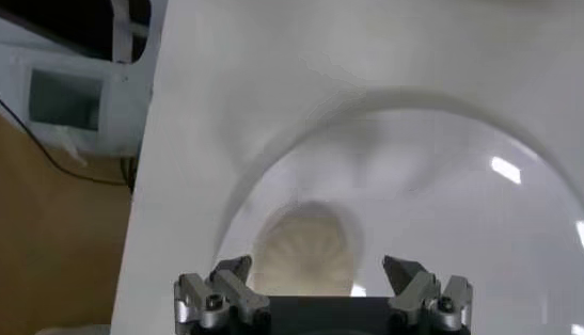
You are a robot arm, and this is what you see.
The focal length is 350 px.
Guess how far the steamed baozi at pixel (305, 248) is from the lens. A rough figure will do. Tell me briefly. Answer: I'd estimate 282 millimetres.
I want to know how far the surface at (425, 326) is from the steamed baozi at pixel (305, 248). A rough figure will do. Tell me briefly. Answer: That's roughly 144 millimetres.
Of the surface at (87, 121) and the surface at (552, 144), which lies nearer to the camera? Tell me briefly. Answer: The surface at (552, 144), it seems.
